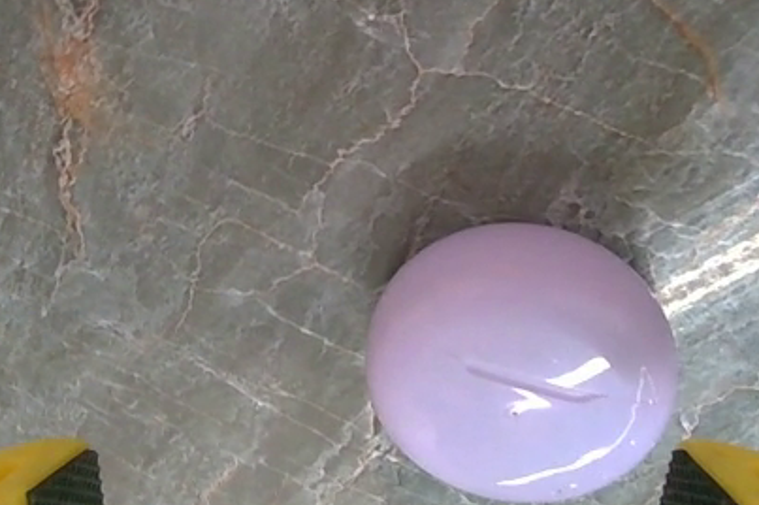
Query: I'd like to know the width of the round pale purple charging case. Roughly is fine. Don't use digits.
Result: Five centimetres
